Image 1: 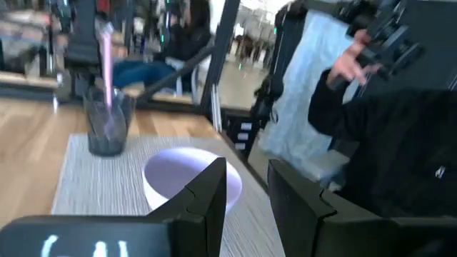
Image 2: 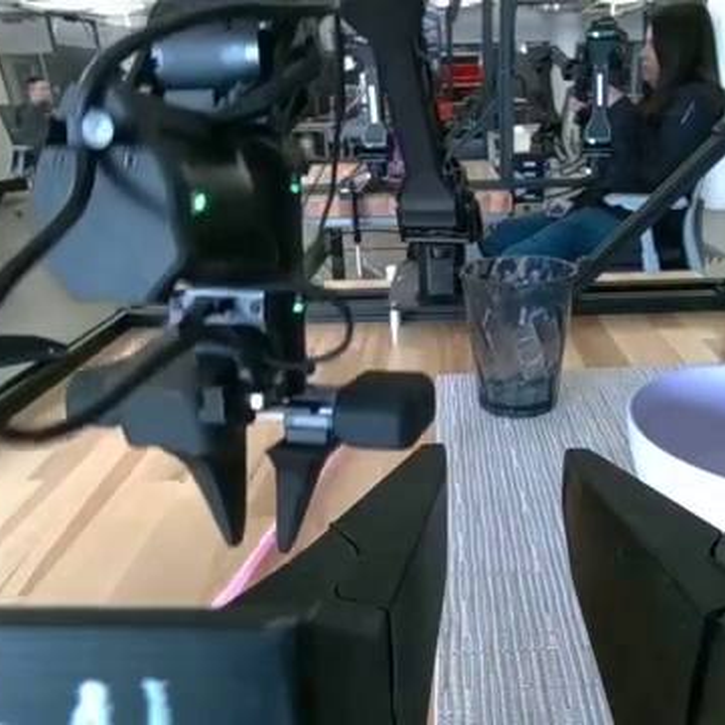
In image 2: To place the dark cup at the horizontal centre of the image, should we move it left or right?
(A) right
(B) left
B
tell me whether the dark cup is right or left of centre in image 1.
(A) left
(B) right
A
